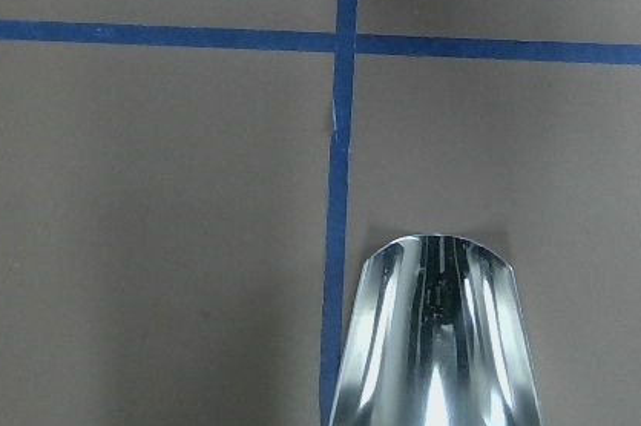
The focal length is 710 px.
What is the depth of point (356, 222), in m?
0.355
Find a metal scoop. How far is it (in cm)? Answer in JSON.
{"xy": [433, 406], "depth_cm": 32.9}
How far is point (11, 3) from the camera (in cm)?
35.6
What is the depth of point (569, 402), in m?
0.353
